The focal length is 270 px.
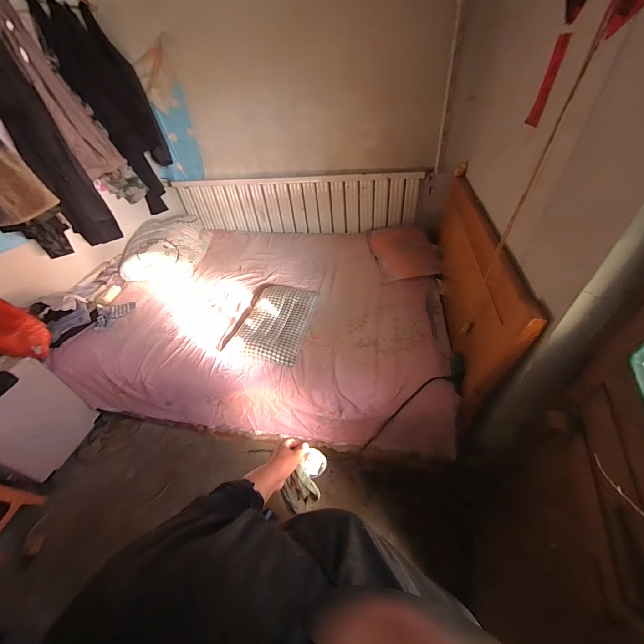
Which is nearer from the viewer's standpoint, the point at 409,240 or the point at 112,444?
the point at 112,444

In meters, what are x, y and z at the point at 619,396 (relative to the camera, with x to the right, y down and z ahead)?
(0.598, 0.151, 0.546)

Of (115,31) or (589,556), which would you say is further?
(115,31)

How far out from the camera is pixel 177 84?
1703 millimetres

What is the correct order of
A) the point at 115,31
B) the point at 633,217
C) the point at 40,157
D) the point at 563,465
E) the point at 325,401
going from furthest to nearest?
the point at 115,31 → the point at 40,157 → the point at 325,401 → the point at 563,465 → the point at 633,217

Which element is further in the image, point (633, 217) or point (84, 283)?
point (84, 283)

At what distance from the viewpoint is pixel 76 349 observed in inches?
53.17

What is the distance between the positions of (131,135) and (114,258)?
29.95 inches

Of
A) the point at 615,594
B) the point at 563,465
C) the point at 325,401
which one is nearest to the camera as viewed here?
the point at 615,594

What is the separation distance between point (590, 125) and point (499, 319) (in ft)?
1.71

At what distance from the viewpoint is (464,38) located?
1422 millimetres

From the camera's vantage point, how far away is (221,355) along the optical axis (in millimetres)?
1290

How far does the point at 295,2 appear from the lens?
1506 mm

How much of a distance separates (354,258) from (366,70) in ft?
3.76

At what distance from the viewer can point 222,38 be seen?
1.58 metres

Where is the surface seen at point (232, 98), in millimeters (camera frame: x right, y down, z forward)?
(-584, -1453, 1763)

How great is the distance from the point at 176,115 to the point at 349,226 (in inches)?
54.16

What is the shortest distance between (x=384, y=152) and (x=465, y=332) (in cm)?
149.7

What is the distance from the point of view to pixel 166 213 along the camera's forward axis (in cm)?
206.8

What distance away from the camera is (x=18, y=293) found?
1336 mm

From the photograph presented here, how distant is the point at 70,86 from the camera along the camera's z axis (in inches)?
54.19

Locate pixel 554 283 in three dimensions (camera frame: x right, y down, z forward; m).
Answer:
(0.613, -0.101, 0.716)

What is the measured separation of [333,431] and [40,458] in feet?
4.62
